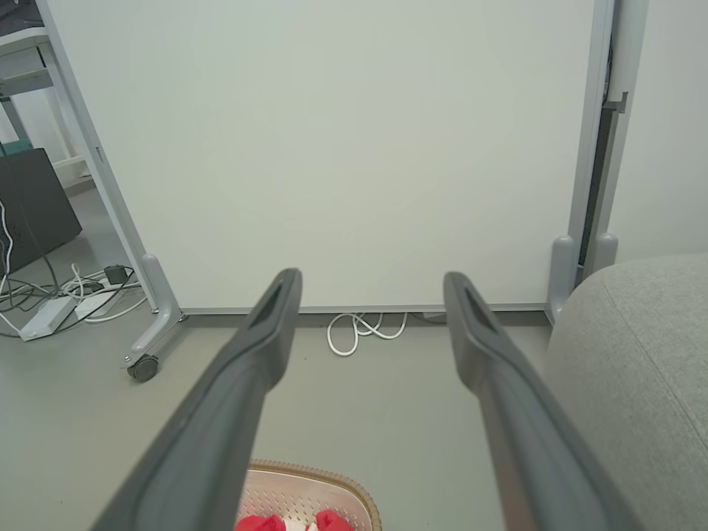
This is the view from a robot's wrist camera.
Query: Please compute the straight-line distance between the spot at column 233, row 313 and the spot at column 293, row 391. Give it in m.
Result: Best guess: 0.30 m.
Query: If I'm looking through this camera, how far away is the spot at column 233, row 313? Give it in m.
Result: About 0.96 m.
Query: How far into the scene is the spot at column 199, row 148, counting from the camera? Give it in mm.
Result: Roughly 753 mm from the viewpoint.
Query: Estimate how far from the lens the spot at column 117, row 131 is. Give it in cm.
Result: Close to 77 cm.
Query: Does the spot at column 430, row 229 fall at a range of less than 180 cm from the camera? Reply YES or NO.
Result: YES
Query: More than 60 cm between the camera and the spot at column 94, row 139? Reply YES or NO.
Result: YES
